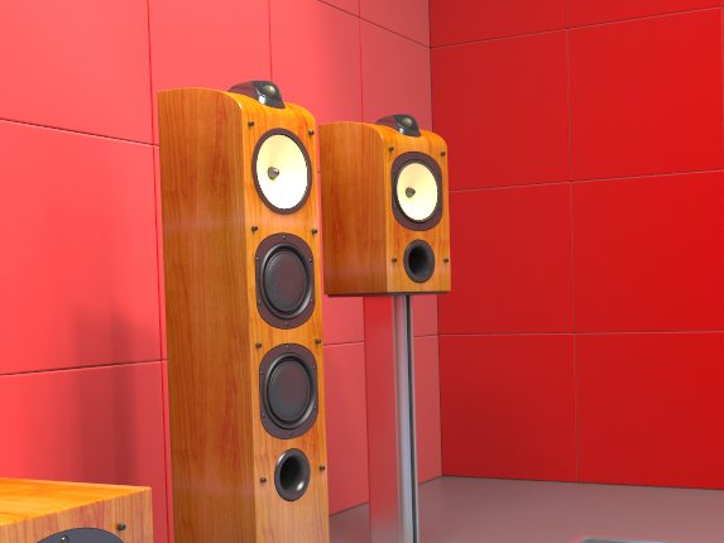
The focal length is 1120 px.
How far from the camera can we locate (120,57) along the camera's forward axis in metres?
2.56

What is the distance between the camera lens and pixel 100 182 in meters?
2.48

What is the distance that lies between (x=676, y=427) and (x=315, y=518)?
1732 mm

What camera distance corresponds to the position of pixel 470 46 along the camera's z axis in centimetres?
388

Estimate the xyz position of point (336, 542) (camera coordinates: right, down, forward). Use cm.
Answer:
(-7, 71, 288)

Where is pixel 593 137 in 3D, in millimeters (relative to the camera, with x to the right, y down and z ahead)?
(754, -437, 3664)

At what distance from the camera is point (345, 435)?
3.34 meters

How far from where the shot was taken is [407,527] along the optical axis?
102 inches

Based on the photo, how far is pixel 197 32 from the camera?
281 centimetres

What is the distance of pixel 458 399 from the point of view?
3890mm

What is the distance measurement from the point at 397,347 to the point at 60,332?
0.76 m

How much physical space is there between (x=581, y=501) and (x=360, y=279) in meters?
1.20

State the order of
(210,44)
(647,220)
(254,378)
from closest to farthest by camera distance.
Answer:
(254,378), (210,44), (647,220)

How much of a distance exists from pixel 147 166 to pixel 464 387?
1.65 m

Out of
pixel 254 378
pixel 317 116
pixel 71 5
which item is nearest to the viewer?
pixel 254 378

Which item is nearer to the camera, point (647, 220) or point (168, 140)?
point (168, 140)

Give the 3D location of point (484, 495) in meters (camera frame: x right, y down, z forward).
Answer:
(0.39, 0.71, 3.49)

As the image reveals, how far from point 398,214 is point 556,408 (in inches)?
55.8

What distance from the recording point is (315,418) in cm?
218

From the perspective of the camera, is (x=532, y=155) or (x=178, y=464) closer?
(x=178, y=464)

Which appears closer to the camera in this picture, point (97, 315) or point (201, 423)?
point (201, 423)

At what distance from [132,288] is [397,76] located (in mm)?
1503

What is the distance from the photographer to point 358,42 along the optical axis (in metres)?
3.51
